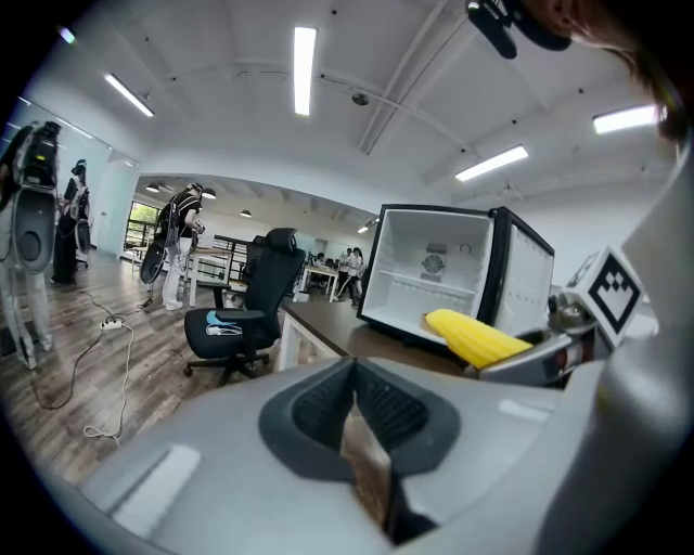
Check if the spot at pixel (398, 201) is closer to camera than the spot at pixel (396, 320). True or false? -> false
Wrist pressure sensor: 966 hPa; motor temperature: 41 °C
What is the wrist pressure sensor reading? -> It reads 966 hPa.
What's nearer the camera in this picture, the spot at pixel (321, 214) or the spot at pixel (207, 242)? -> the spot at pixel (207, 242)
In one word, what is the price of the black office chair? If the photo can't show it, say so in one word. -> Unknown
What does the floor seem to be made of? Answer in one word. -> Wood
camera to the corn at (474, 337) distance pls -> 0.14 m
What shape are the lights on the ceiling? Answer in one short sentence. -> Most of the bright ceiling lights are long, thin rectangles.
